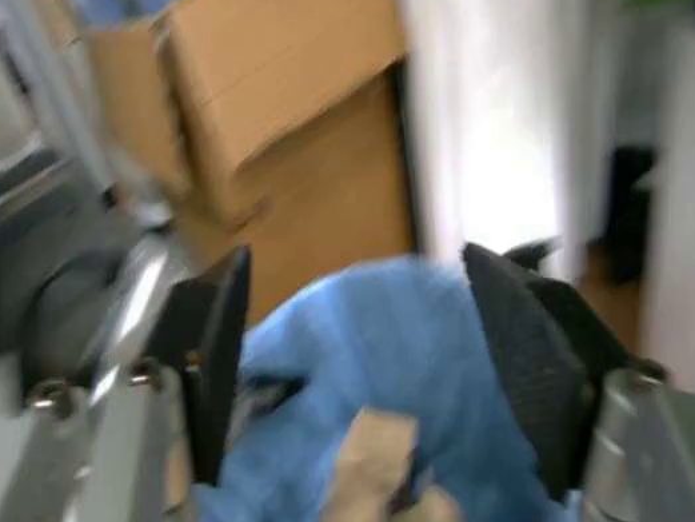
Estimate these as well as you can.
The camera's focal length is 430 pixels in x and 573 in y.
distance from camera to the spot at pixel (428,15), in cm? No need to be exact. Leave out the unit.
59
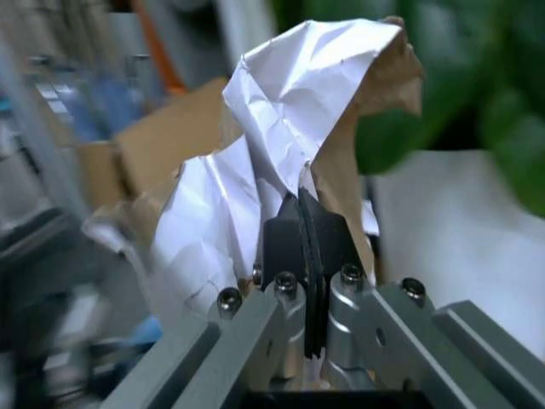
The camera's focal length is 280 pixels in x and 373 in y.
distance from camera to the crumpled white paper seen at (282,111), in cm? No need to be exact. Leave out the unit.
16
